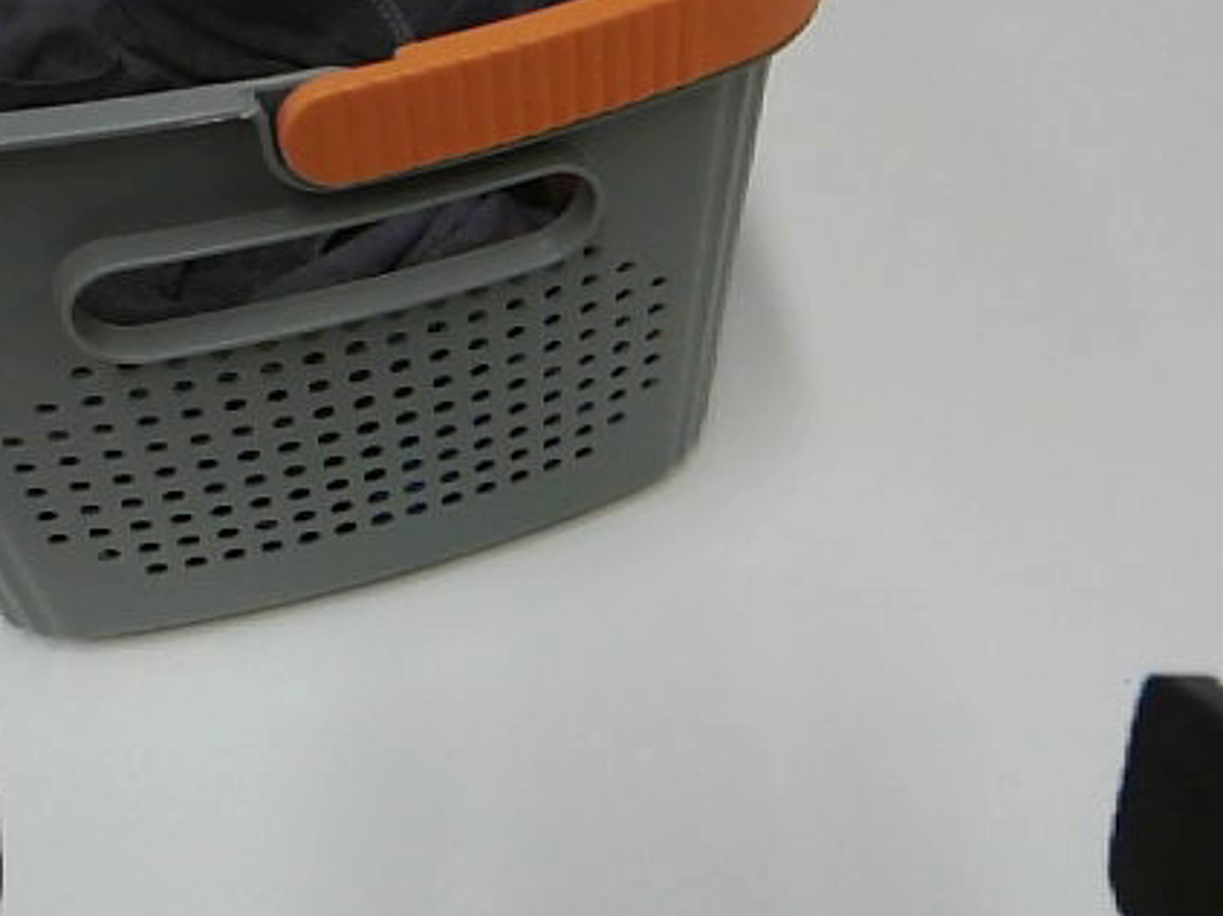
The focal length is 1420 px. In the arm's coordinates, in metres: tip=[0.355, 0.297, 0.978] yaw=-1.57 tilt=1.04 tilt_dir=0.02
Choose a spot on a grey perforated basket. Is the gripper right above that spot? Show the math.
Grey perforated basket: at (362, 397)
Spot straight below the gripper: below the image
Error right in the image: about -0.049 m
Error up in the image: about 0.176 m
Image right, in the arm's axes = (cos(yaw), sin(yaw)) = (cos(-1.57), sin(-1.57)) = (0.001, -1.000)
Image up, in the arm's axes = (-sin(yaw), cos(yaw)) = (1.000, 0.001)
Move = error right * image right + error up * image up = -0.049 * (0.001, -1.000) + 0.176 * (1.000, 0.001) = (0.176, 0.049) m
Goal = tip + move = (0.355, 0.297) + (0.176, 0.049) = (0.531, 0.346) m
Distance to move = sqrt(0.176^2 + 0.049^2) = 0.183 m
Lined up (within 0.02 m)? 0.183 >= 0.02, so no
